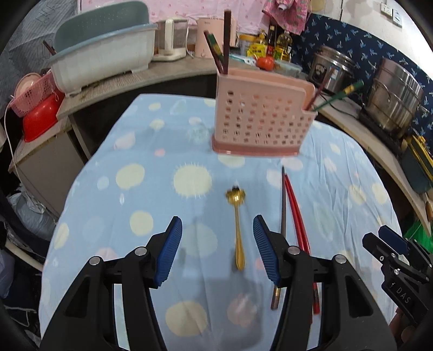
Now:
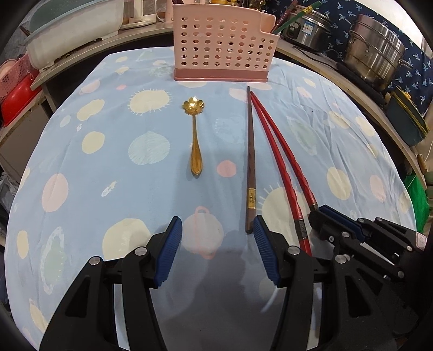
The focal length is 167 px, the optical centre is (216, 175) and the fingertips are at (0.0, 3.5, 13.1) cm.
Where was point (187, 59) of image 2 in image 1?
[228, 134]
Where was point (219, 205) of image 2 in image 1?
[254, 292]
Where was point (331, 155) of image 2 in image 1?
[344, 239]
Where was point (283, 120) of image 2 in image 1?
[310, 207]
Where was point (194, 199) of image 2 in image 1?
[238, 288]
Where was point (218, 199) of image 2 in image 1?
[254, 288]
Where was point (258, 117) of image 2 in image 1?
[290, 208]
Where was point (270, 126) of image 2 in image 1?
[299, 218]
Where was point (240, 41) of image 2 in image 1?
[281, 120]
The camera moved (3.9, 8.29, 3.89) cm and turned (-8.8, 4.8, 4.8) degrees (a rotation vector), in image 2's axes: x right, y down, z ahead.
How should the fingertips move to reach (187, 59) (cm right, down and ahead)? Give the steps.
Match in image 1: (228, 134)
Lens distortion: too large to triangulate
Depth by eye ~ 22.8 cm
Right of the camera ~ -4.9 cm
Down from the camera ~ -19.5 cm
From the fingertips = (right, down, depth) - fingertips = (-4.9, -19.5, 22.8) - (0.0, 3.5, 13.1) = (-4.9, -23.0, 9.7) cm
Would the fingertips close on that exact spot? no
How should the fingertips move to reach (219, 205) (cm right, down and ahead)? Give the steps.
Match in image 1: (254, 292)
Lens distortion: too large to triangulate
Depth by eye ~ 14.1 cm
Right of the camera = (x - centre x) * depth / focal length = (219 - 216) * 14.1 / 167 = 0.3 cm
Down from the camera = (y - centre y) * depth / focal length = (205 - 175) * 14.1 / 167 = 2.5 cm
From the fingertips = (right, down, depth) - fingertips = (0.3, 2.5, 14.1) - (0.0, 3.5, 13.1) = (0.3, -1.0, 1.0) cm
Would the fingertips close on that exact spot? maybe
